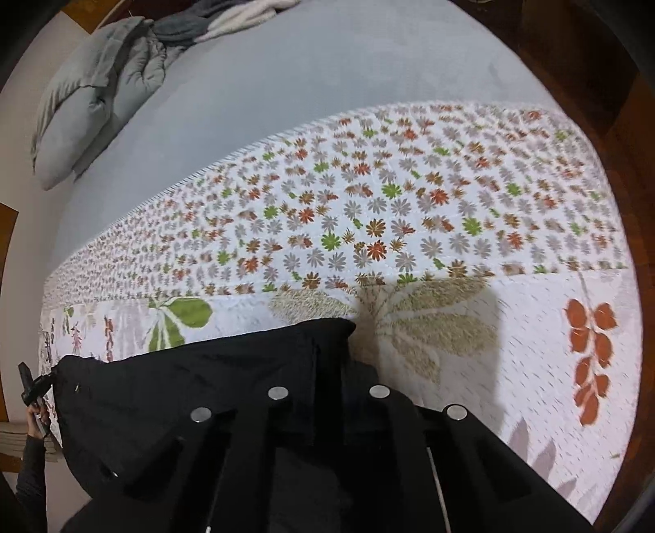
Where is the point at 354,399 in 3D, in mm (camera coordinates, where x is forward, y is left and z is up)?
(79, -9, -41)

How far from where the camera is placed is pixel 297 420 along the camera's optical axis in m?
0.070

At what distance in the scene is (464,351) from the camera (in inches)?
5.20

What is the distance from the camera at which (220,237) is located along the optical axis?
22.1 cm

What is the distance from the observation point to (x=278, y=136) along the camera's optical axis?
0.232 meters

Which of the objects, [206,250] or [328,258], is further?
[206,250]

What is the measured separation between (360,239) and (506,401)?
14.8cm

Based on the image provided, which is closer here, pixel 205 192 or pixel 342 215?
pixel 342 215

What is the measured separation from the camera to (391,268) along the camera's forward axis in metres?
0.160

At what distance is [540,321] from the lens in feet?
0.384

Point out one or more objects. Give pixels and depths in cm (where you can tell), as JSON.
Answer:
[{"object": "pants", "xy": [197, 386]}, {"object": "quilt", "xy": [409, 205], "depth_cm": 16.6}, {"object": "grey-blue sheet", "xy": [287, 74], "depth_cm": 27.3}]

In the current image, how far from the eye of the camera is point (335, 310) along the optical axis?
0.544ft

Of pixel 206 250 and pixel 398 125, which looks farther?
pixel 206 250

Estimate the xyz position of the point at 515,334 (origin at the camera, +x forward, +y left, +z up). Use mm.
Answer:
(122, -118, -35)

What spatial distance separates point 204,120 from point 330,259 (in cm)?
34.0

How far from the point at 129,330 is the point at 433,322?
356 millimetres

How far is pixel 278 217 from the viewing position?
20.2 centimetres

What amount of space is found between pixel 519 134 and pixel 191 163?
384 millimetres
